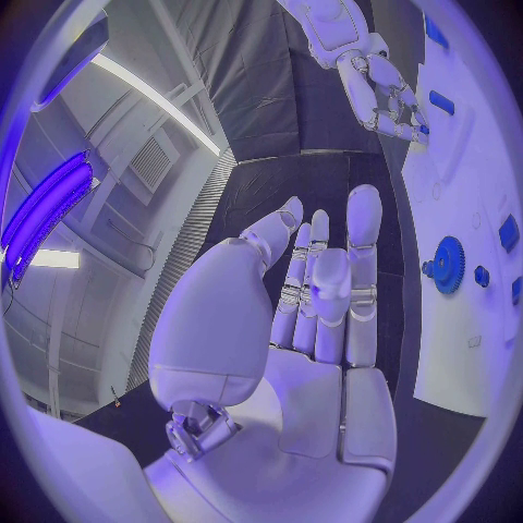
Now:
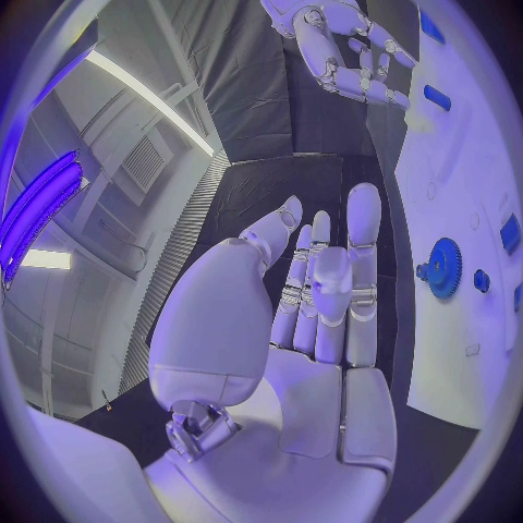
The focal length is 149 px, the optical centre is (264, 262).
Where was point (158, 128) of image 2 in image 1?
[164, 128]
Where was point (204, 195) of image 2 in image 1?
[211, 194]
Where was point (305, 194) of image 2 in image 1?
[312, 193]
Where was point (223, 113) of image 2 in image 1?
[230, 113]
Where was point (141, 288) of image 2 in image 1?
[149, 286]
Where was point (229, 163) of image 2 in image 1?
[236, 162]
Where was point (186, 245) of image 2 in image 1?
[195, 244]
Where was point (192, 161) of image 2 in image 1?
[198, 161]
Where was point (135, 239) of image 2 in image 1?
[143, 238]
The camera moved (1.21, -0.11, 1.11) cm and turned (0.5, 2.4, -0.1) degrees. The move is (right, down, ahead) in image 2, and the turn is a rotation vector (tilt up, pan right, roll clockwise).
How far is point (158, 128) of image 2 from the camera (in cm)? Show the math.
Match in image 1: (164, 128)
Lens distortion: too large to triangulate
Depth by eye ≈ 136.0 cm
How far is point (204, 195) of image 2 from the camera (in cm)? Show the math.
Match in image 1: (211, 194)
Lens distortion: too large to triangulate
Depth by eye ≈ 134.3 cm
